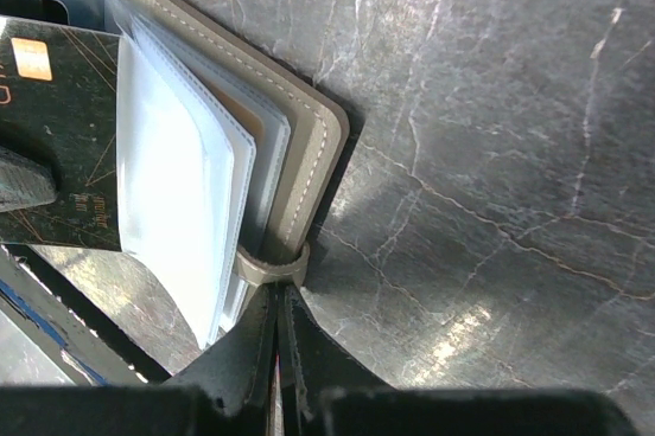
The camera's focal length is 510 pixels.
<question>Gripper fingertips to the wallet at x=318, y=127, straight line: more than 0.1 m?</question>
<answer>nope</answer>
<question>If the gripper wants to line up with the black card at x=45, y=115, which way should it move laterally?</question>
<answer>left</answer>
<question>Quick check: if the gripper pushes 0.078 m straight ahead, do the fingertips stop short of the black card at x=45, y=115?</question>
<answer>nope</answer>
